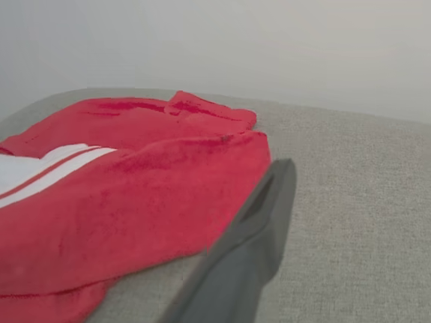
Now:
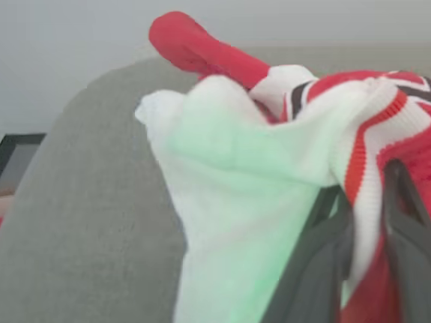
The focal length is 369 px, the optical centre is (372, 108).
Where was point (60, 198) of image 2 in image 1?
out of view
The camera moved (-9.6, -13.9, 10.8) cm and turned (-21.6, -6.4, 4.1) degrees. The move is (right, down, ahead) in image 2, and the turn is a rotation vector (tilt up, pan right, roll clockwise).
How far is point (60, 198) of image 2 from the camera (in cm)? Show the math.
Same point in image 1: out of view, so can't triangulate
Depth ≈ 24.2 cm
